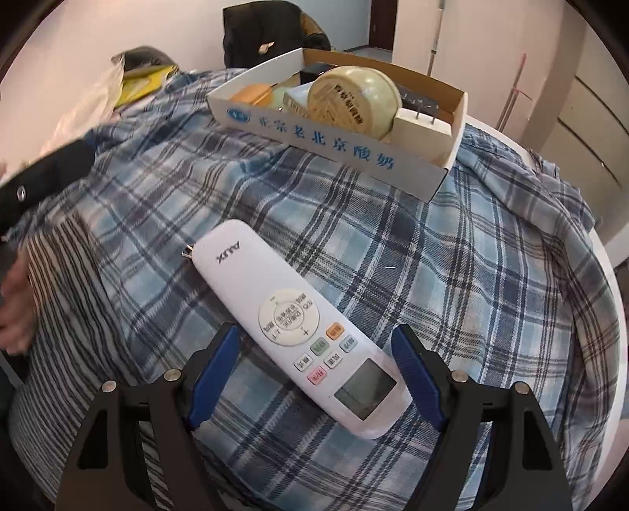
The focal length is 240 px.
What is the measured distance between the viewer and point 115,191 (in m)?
0.189

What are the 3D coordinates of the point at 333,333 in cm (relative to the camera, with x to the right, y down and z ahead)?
(0.9, 3.3, 10.9)

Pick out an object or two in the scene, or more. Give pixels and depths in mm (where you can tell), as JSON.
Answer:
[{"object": "table", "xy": [601, 252]}, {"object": "white aux remote", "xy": [299, 334], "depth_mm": 108}]

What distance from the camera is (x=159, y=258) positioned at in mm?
150

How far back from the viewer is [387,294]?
5.34 inches

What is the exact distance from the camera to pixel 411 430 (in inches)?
3.87

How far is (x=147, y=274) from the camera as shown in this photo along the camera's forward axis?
142 mm

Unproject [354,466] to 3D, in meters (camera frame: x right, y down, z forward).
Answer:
(0.021, 0.106, 0.091)

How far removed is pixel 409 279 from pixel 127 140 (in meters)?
0.340

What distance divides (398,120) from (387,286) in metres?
0.121

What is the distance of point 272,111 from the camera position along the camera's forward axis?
0.552ft

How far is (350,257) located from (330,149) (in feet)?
0.302

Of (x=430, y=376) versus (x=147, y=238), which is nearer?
(x=430, y=376)

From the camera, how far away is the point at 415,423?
0.329 ft

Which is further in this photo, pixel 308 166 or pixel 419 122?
pixel 308 166

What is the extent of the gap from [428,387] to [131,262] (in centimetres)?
19.9

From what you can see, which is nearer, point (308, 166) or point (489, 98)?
point (308, 166)

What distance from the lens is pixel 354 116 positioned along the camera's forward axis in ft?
0.500
